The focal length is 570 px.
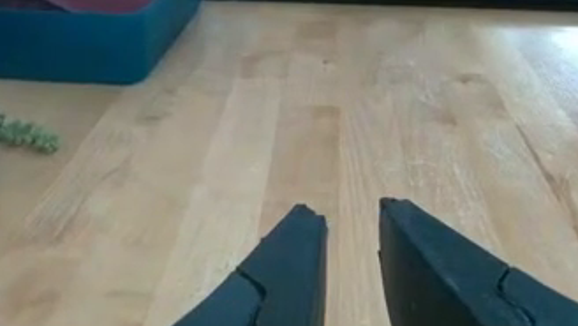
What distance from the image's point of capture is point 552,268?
1.034ft

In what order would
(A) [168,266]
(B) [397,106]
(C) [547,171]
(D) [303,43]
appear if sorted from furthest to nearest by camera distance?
(D) [303,43]
(B) [397,106]
(C) [547,171]
(A) [168,266]

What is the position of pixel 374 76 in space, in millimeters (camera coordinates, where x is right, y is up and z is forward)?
(79, 81, 524)

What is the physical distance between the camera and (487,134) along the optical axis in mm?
437

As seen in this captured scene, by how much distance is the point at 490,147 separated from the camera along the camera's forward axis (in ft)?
1.384

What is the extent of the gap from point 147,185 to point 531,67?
385 millimetres

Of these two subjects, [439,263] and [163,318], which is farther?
[163,318]

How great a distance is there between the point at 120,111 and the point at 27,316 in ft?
0.702

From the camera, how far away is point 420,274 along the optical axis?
0.082 m

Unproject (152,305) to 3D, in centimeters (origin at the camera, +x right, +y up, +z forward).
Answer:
(-6.8, -7.1, 29.2)

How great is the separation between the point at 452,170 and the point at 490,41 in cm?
26.5

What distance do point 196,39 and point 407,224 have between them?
1.767ft

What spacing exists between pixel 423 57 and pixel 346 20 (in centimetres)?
13.0

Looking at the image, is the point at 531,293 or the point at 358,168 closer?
the point at 531,293

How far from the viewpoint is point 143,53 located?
0.495 m

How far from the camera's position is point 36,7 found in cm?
49.4

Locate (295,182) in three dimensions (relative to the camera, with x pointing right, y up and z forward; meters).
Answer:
(0.004, -0.012, 0.383)

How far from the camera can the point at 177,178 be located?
0.385m

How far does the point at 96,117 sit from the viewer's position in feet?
1.493

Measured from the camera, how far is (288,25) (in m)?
0.639

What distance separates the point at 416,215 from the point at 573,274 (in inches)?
10.12

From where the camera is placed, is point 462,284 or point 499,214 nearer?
point 462,284

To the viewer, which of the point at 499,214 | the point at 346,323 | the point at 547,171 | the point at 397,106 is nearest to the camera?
the point at 346,323
